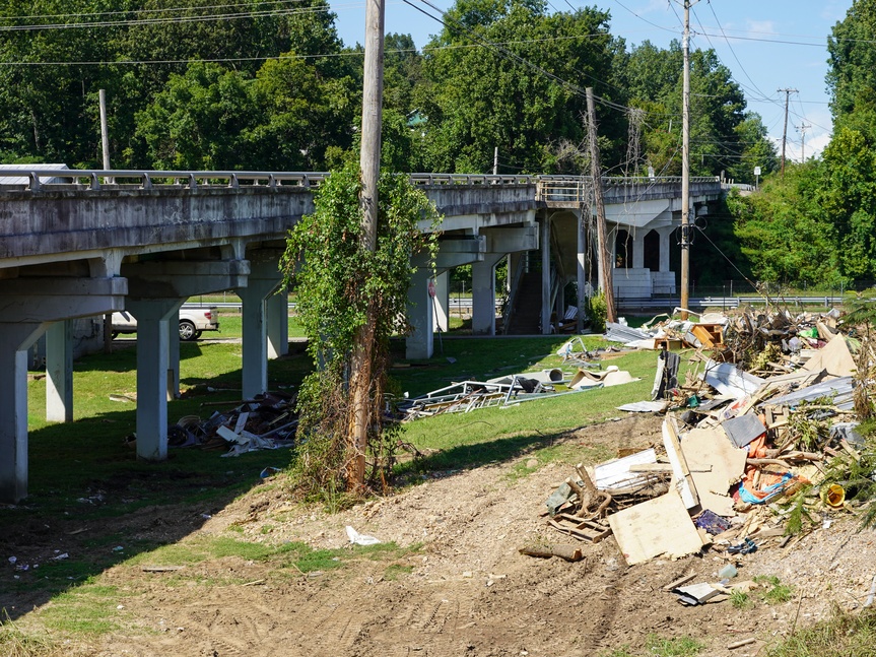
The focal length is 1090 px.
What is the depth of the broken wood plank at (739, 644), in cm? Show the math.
Edges: (726, 647), (756, 639)
Real size ≈ 33.2 cm
Size in pixels = √((756 − 726)² + (647 − 639)²) = 31 px
Distance = focal length × real size / size in pixels = 1090 × 33.2 / 31 = 1167.4 cm
